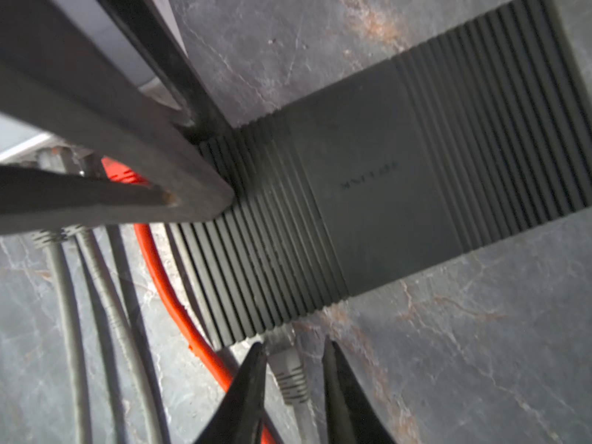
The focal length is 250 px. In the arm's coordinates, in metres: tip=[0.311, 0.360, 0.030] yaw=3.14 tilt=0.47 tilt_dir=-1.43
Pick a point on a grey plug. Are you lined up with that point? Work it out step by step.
Grey plug: at (292, 380)
Spot straight below the gripper: (290, 355)
Error right in the picture ≈ 0.001 m
Error up in the picture ≈ -0.009 m
Picture right, in the arm's axes = (cos(yaw), sin(yaw)) = (cos(3.14), sin(3.14)) = (-1.000, 0.002)
Picture up, in the arm's axes = (-sin(yaw), cos(yaw)) = (-0.002, -1.000)
Move = error right × picture right + error up × picture up = 0.001 × (-1.000, 0.002) + (-0.009) × (-0.002, -1.000) = (-0.001, 0.009) m
Target = tip + move = (0.311, 0.360) + (-0.001, 0.009) = (0.310, 0.369) m
Distance to move = √((-0.001)² + 0.009²) = 0.009 m
Lined up (within 0.02 m)? 0.009 < 0.02, so yes
